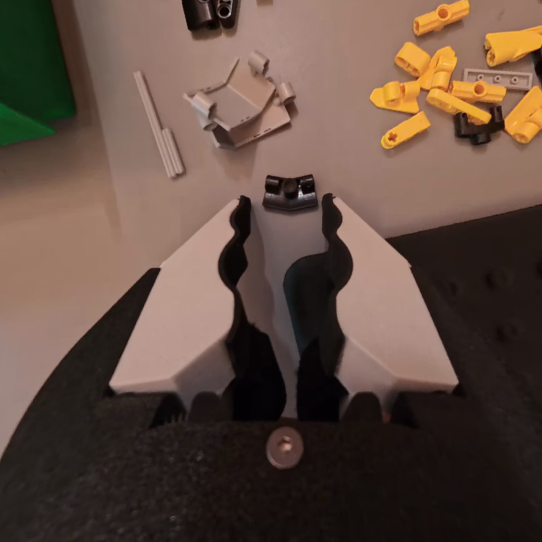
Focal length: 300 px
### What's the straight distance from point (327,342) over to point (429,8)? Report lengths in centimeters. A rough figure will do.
17

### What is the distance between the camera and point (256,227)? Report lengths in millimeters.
155

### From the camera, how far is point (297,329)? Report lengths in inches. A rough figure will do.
6

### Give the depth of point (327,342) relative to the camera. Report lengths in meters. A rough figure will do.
0.14

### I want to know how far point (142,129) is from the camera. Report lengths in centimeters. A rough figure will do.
15

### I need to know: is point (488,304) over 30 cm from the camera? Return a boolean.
False

